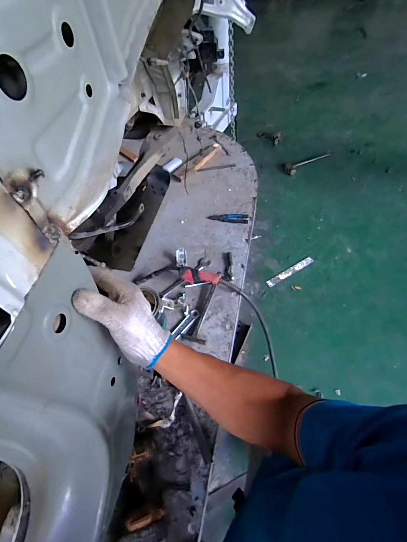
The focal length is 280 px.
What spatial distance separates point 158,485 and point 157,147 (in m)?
1.180

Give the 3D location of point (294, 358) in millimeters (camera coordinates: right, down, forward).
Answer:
(494, 478, 1524)

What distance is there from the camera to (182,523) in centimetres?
78.1

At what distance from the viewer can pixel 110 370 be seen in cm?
38.3

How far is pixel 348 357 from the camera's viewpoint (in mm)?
1492

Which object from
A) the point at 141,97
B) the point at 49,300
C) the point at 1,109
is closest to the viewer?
the point at 1,109

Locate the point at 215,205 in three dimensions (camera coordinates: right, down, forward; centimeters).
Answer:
(6.5, -34.4, 146.0)

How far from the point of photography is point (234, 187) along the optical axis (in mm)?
1550

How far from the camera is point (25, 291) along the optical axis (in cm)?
24.4

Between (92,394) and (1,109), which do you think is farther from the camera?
(92,394)

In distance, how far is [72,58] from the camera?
0.269 m

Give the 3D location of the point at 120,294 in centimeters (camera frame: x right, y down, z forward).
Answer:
(-10.5, 3.0, 35.7)

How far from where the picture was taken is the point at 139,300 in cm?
36.2

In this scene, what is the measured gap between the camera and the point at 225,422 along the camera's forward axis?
1.245 ft

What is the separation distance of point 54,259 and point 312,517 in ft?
1.146

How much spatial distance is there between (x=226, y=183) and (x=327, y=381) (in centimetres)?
117.9

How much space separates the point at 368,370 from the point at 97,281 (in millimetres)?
1543

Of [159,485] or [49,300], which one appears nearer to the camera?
[49,300]

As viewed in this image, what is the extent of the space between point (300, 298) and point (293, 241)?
0.489 meters

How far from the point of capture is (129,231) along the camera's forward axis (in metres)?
2.130

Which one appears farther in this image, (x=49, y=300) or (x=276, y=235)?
(x=276, y=235)

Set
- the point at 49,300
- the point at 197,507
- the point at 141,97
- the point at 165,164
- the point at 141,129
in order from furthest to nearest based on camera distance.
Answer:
the point at 165,164, the point at 141,129, the point at 141,97, the point at 197,507, the point at 49,300

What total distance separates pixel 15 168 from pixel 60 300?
0.421ft
